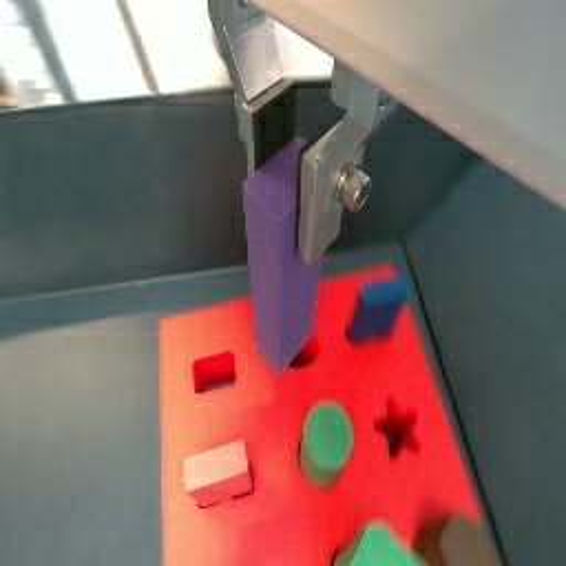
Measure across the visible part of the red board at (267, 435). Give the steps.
True size ≈ 22.8 cm
Endpoints: (163, 460), (438, 396)
Size in the image = √((438 − 163)² + (460 − 396)²) = 282 px
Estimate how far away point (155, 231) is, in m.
0.365
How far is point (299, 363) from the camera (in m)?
0.338
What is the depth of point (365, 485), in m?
0.261
